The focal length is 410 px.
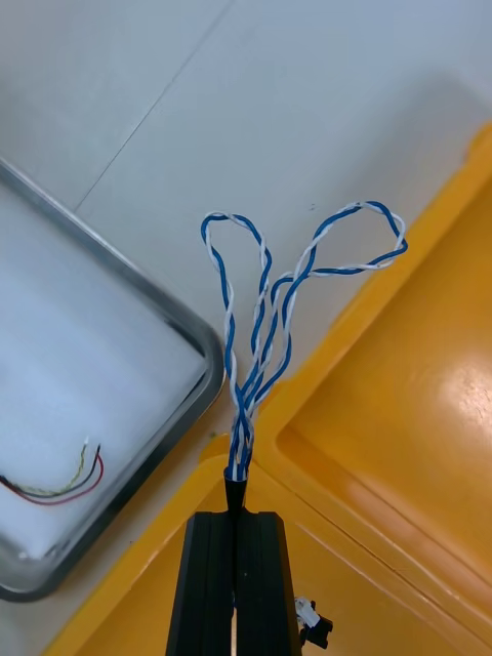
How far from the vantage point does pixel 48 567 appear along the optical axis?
0.995ft

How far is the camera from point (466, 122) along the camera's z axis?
293mm

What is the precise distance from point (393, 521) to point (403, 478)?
0.034 m

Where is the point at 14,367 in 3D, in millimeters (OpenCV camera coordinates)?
(-172, 31, 310)

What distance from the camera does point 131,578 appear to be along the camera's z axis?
10.03 inches

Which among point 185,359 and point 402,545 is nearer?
point 402,545

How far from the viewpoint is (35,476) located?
31.5 centimetres

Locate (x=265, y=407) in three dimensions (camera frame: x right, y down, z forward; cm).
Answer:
(1.7, 4.8, 24.5)

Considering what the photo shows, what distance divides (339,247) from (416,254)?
0.244ft

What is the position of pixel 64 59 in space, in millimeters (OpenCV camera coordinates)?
(-128, -198, 295)

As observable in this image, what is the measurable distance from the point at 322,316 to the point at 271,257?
59 millimetres

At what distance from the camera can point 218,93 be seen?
294 millimetres

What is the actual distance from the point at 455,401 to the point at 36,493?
33.3 centimetres

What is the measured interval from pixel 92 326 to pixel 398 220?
24.3cm

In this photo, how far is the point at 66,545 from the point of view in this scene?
12.11 inches

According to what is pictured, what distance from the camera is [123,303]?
1.010 ft

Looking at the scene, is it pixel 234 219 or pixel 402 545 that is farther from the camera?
pixel 234 219

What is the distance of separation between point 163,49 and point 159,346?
0.718 ft

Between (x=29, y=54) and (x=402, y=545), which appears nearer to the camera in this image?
(x=402, y=545)

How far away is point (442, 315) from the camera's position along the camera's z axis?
0.990 ft

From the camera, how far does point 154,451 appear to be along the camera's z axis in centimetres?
29.0
